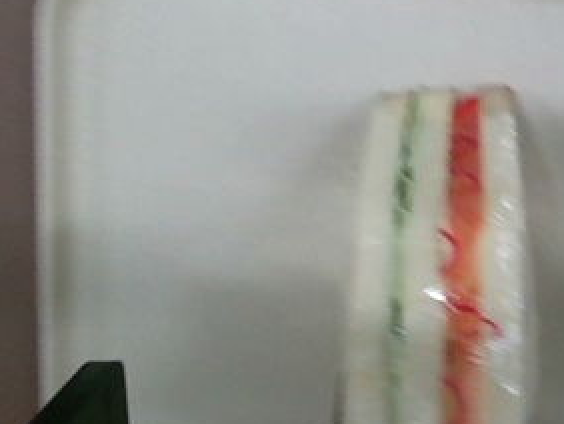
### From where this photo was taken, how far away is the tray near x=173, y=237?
~30.2 cm

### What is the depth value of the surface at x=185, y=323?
~31.1 cm

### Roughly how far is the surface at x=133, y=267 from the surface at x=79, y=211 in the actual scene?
~2.9 cm

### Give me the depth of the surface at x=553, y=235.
~26.6 cm

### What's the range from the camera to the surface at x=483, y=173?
~20.6 cm

